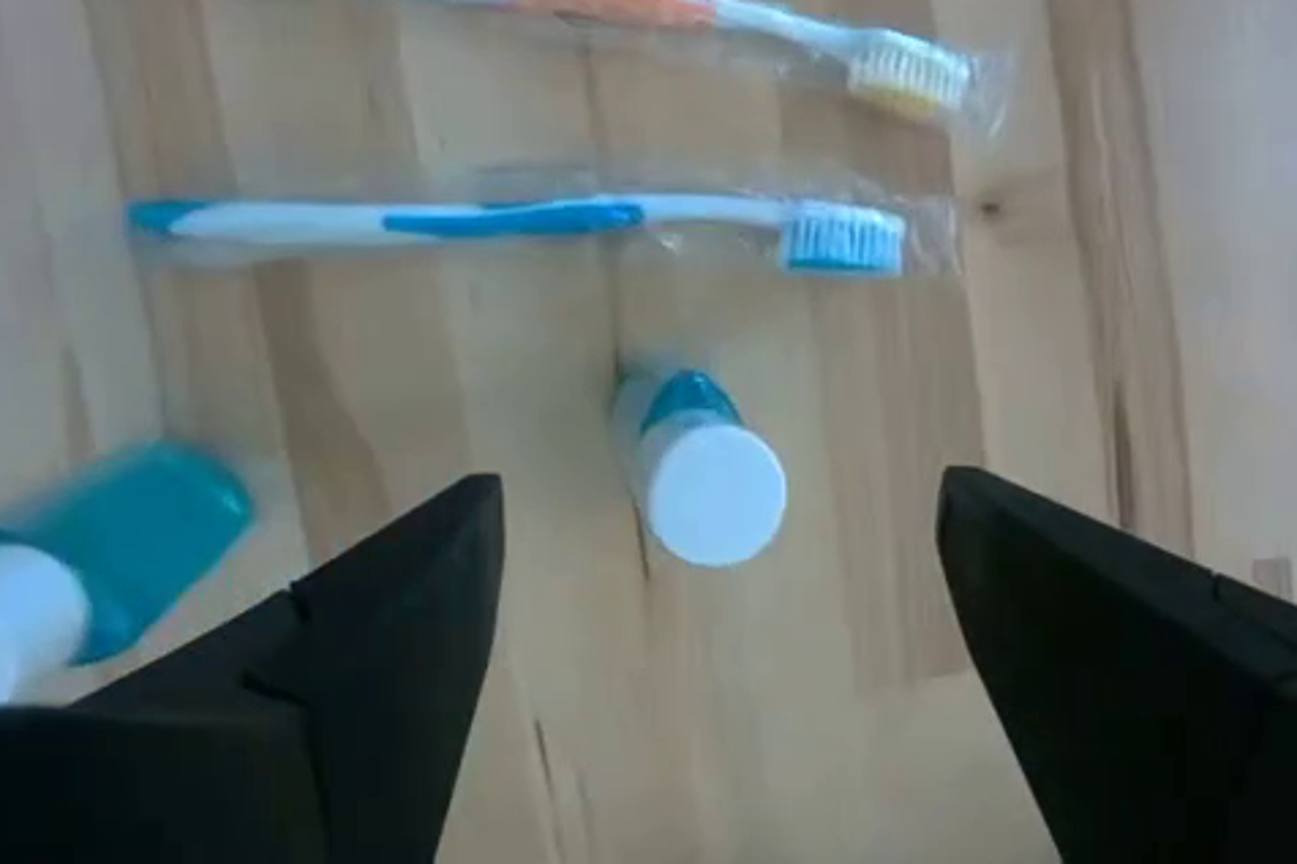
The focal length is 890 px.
Input: which one is more distant the blue toothbrush or the white cap near (712, 483)
Output: Ranking the blue toothbrush and the white cap near (712, 483) by depth, the farther comes out as the blue toothbrush.
Input: Can you estimate how wide the white cap near (712, 483) actually is in mm?
Output: Measured across, the white cap near (712, 483) comes to 24mm.
Input: How far off is the white cap near (712, 483) from the small blue bottle near (72, 568) in mm?
Output: From the small blue bottle near (72, 568) to the white cap near (712, 483) it is 108mm.
